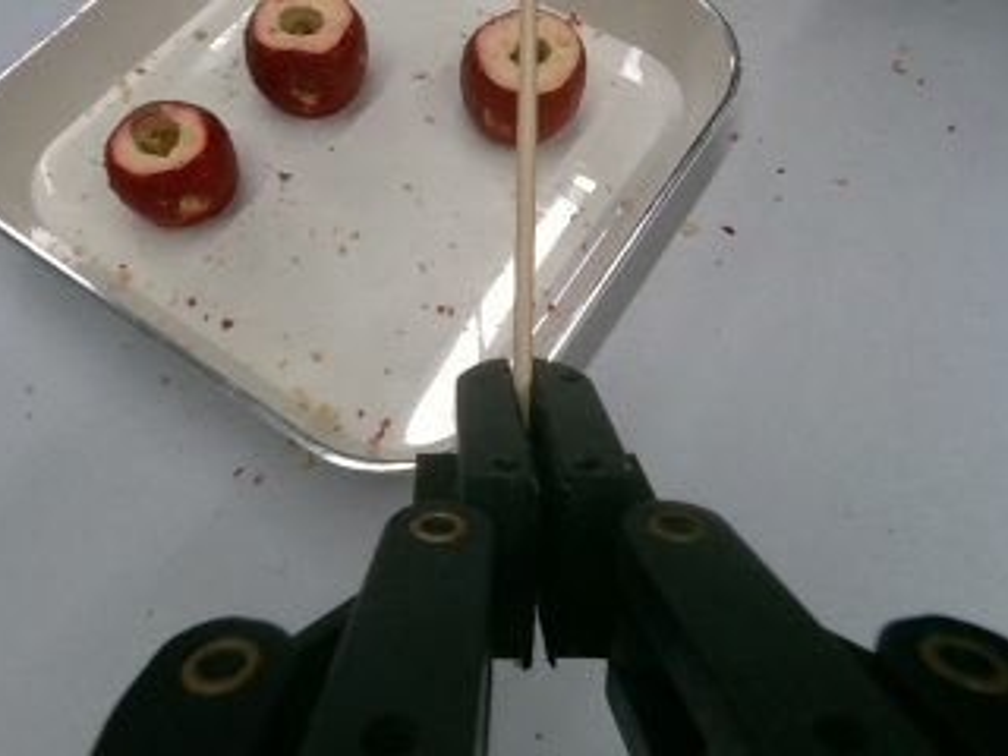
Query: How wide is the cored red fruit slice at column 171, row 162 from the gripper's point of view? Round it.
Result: 3 cm.
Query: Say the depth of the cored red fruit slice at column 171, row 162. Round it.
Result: 15 cm.
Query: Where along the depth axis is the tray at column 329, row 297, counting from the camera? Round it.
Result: 16 cm.
